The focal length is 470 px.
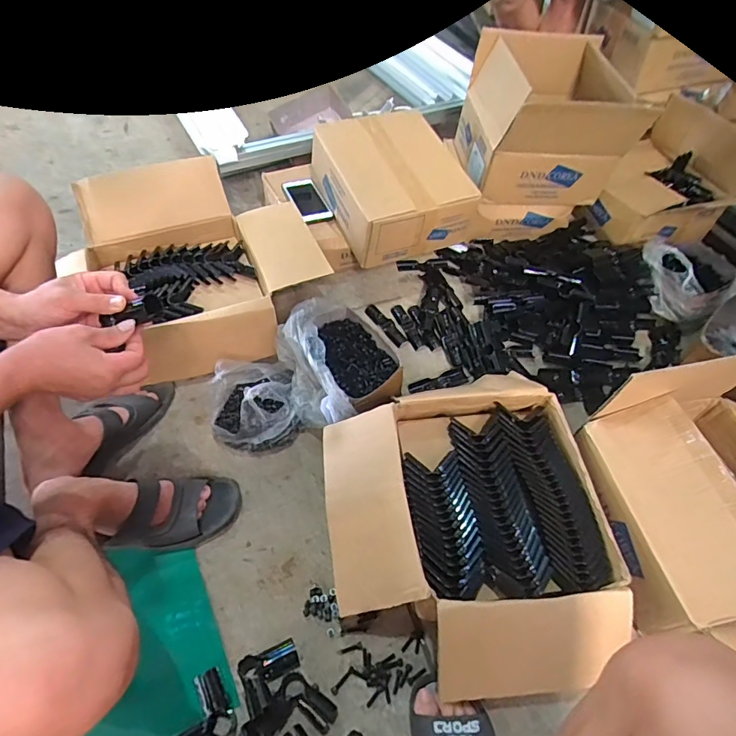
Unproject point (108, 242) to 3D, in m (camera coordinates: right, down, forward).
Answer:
(-0.544, -0.263, 0.988)

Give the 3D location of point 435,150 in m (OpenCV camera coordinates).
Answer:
(0.153, -0.498, 1.080)

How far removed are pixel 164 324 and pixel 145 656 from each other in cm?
53.7

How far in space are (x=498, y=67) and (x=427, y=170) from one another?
0.894 ft

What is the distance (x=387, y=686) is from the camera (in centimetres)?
66.5

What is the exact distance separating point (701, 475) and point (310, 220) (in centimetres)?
87.4

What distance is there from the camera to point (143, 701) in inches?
25.68

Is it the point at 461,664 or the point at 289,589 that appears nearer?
the point at 461,664

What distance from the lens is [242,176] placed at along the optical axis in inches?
53.13

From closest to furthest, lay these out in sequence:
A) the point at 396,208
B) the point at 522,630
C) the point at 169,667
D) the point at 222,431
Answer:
the point at 522,630 < the point at 169,667 < the point at 222,431 < the point at 396,208

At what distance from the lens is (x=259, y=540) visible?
30.58 inches

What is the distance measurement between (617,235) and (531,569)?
35.34 inches

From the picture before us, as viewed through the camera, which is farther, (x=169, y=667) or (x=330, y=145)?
(x=330, y=145)

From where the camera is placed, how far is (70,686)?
13.48 inches

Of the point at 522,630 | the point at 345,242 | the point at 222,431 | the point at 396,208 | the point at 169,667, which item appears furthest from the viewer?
the point at 345,242

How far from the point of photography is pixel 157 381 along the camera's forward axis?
36.50 inches

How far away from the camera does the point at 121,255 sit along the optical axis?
99.9cm

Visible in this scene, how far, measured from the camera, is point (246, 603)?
0.723 metres

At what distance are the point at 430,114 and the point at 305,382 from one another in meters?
1.012

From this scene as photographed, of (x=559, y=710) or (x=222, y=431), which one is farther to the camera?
(x=222, y=431)

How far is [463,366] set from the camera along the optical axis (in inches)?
38.66

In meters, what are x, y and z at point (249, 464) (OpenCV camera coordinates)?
(-0.214, 0.175, 0.856)

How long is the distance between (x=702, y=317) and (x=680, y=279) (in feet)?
0.304
